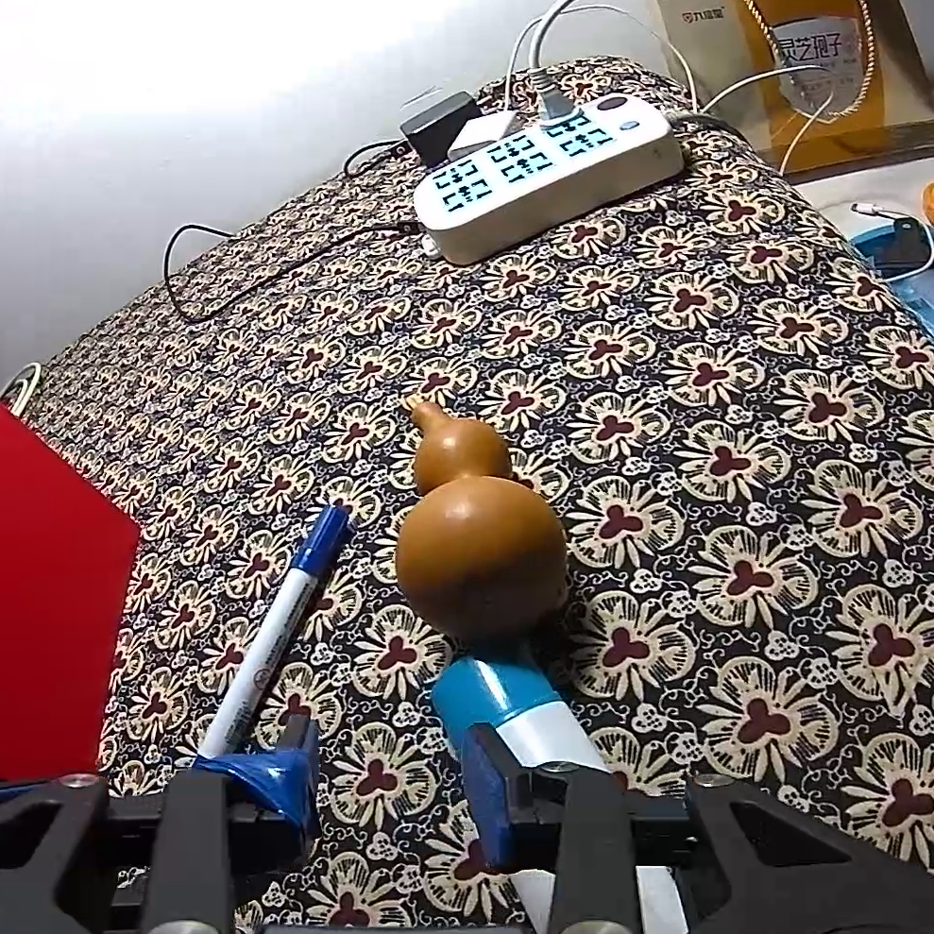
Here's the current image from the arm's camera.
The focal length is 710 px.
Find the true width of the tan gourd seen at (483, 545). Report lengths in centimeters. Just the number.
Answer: 5.1
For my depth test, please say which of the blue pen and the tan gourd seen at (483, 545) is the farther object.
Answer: blue pen
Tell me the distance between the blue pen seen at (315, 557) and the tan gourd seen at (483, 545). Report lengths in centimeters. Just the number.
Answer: 11.0
